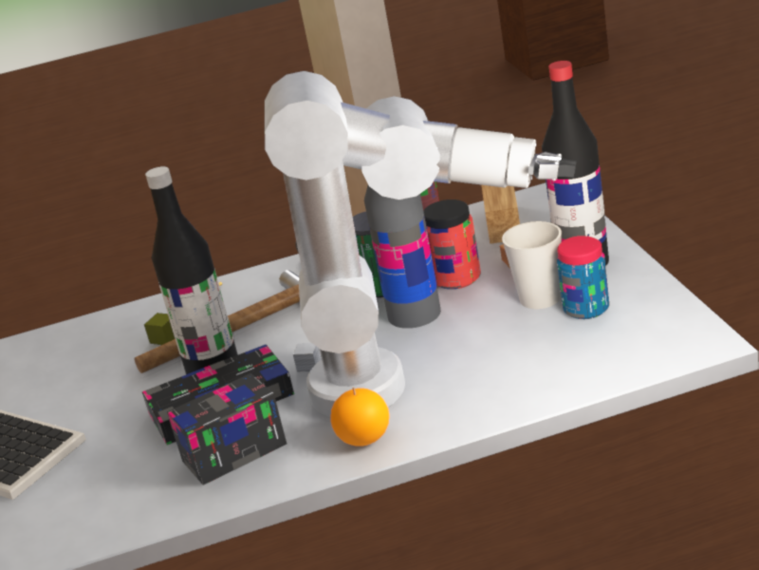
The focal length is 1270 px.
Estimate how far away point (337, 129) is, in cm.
141.8
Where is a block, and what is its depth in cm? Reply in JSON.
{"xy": [159, 329], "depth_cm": 182.9}
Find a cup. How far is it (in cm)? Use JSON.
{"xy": [534, 262], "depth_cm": 170.1}
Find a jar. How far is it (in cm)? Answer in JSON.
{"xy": [453, 243], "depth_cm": 179.4}
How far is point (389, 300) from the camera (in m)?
1.755
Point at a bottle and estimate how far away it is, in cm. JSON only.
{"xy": [579, 144], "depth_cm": 171.8}
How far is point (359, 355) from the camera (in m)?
1.578
